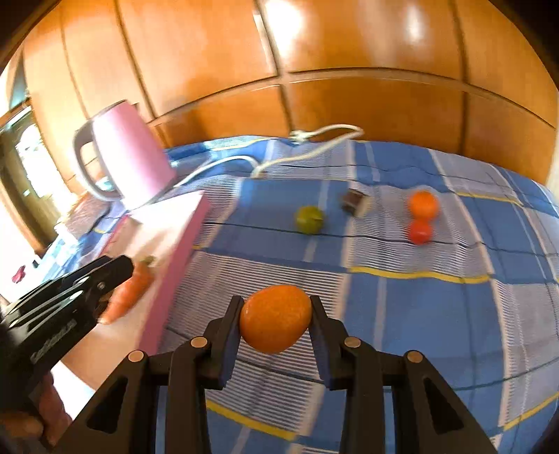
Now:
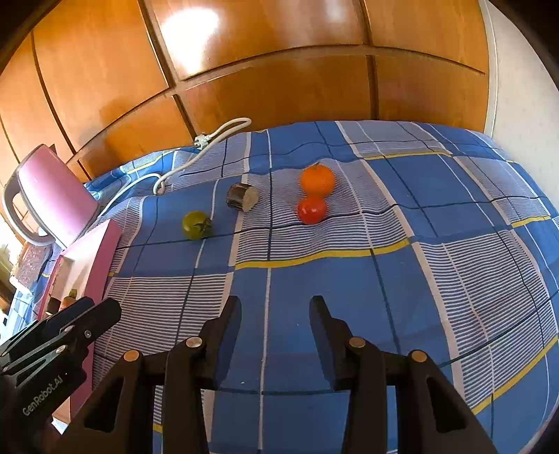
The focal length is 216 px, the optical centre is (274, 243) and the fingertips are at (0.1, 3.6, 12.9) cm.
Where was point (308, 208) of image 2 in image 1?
[416, 230]
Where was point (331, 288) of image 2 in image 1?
[433, 305]
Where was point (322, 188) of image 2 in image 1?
[428, 214]
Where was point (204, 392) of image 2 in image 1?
[314, 386]
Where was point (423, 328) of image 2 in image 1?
[490, 351]
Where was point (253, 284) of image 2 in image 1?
[369, 289]
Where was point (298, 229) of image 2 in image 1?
[406, 246]
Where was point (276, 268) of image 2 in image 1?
[388, 278]
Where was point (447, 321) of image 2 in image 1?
[506, 348]
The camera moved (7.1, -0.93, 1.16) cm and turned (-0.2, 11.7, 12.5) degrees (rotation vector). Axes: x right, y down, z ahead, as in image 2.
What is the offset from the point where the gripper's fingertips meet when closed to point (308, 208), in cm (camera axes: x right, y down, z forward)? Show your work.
Same point in image 1: (416, 230)
Lens distortion: too large to triangulate
Depth: about 20.1 cm
Right of the camera = (x - centre x) * depth / focal length = (308 - 274) * 20.1 / 216 = 3.2 cm
Down from the camera = (y - centre y) * depth / focal length = (208 - 243) * 20.1 / 216 = -3.3 cm
Offset = (right, down, depth) - fingertips = (3.2, -3.3, 20.1) - (0.1, 3.6, 12.9) = (3.1, -6.9, 7.2) cm
Is that point where the fingertips would close? no
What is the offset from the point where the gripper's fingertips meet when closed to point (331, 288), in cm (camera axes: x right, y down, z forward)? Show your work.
Same point in image 1: (433, 305)
Lens distortion: too large to triangulate
Depth: about 16.1 cm
Right of the camera: about 4.4 cm
Down from the camera: about 3.5 cm
Offset = (right, down, depth) - fingertips = (4.4, 3.5, 16.1) - (0.1, 3.6, 12.9) = (4.3, -0.1, 3.2) cm
Is that point where the fingertips would close? no
